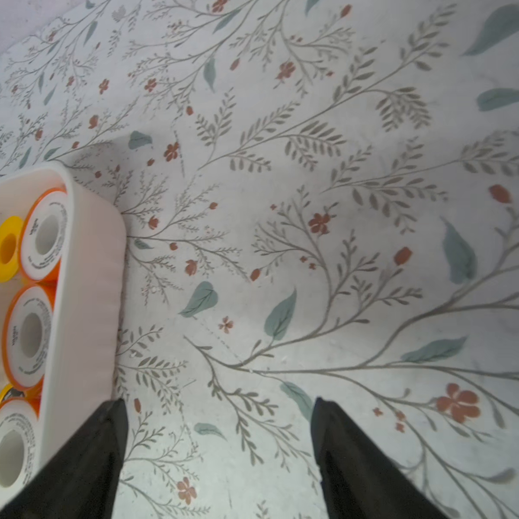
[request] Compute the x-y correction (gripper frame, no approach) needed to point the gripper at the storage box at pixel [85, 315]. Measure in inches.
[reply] Left: 3.7 inches; down: 1.5 inches.
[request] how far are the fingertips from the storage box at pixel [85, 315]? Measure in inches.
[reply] Approx. 5.6 inches.
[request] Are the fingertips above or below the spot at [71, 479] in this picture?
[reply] Above.
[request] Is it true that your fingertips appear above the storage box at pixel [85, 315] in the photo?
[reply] No.
